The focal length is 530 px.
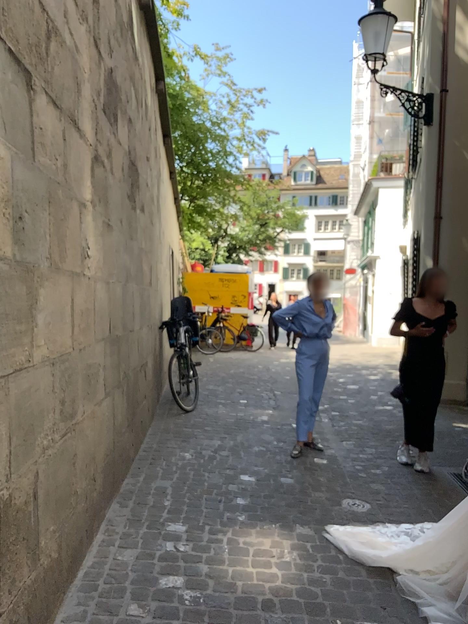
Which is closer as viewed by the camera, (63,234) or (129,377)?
(63,234)

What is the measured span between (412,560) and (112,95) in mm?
3161

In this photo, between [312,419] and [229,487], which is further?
[312,419]

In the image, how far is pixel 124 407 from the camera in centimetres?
372

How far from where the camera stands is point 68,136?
7.58 ft

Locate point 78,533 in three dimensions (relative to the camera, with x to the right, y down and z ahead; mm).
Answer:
(-726, 1034, 2434)

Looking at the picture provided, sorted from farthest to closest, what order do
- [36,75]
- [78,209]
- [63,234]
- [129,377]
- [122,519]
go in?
[129,377], [122,519], [78,209], [63,234], [36,75]

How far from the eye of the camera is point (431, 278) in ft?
13.6

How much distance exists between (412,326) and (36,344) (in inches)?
124

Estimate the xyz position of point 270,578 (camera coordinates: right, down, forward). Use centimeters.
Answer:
(17, 125, 245)

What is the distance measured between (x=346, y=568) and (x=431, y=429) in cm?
196

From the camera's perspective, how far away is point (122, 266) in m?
3.63

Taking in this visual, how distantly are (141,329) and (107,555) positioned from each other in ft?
7.47

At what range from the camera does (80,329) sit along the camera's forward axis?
98.3 inches

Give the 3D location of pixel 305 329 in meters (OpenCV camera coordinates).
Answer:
(0.60, 0.16, 4.55)

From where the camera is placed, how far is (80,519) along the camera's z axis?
8.12 feet

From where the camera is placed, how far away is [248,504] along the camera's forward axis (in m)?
3.29

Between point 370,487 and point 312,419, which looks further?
point 312,419

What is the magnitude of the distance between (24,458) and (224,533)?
148cm

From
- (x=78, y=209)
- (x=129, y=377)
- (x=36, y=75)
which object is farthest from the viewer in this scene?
(x=129, y=377)

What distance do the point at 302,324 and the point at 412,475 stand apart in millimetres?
1480

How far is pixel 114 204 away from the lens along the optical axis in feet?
11.4

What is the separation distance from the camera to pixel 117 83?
3561 mm
